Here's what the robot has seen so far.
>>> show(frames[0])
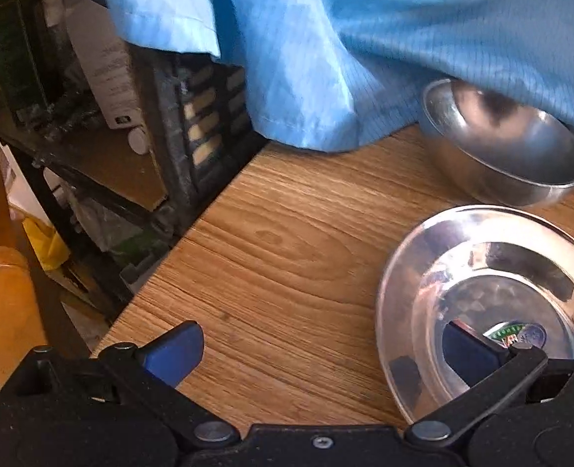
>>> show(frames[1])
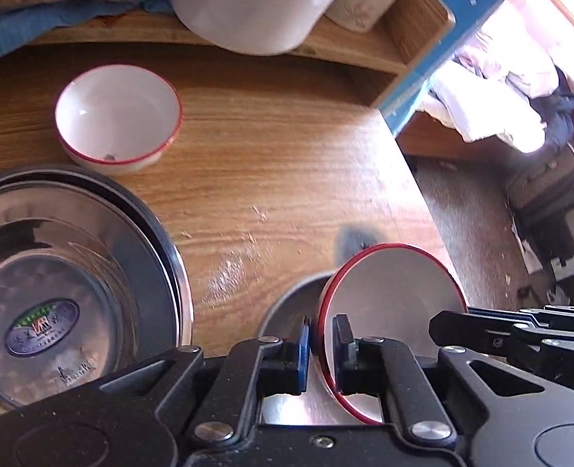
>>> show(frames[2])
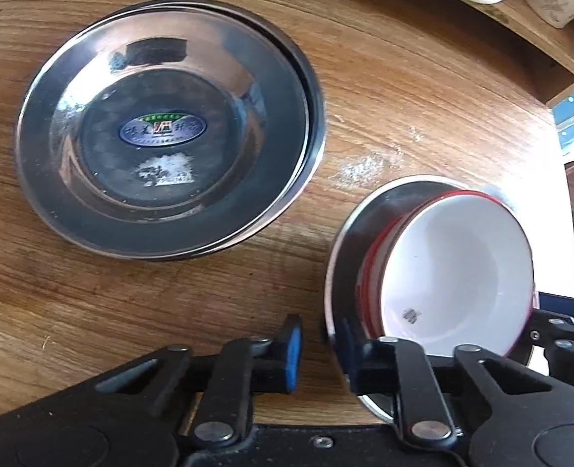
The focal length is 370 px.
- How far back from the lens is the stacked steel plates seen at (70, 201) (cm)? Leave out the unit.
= 15.4
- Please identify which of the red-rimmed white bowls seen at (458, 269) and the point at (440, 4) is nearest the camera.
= red-rimmed white bowls seen at (458, 269)
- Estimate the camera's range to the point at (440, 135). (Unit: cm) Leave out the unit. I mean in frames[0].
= 19.6
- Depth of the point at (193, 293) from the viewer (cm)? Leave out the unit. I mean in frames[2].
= 18.2
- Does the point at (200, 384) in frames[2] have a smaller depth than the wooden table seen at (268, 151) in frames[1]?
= Yes
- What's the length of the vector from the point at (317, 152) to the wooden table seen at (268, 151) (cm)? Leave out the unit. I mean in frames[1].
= 4.7
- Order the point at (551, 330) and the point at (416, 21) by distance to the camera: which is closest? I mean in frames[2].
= point at (551, 330)
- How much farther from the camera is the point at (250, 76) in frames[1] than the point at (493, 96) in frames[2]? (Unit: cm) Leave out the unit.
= 4.5
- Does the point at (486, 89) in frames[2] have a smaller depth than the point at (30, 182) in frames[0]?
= Yes
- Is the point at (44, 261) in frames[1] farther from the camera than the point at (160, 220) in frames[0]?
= No
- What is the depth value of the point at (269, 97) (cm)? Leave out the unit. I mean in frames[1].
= 32.5
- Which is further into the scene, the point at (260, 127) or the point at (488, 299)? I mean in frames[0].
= point at (260, 127)
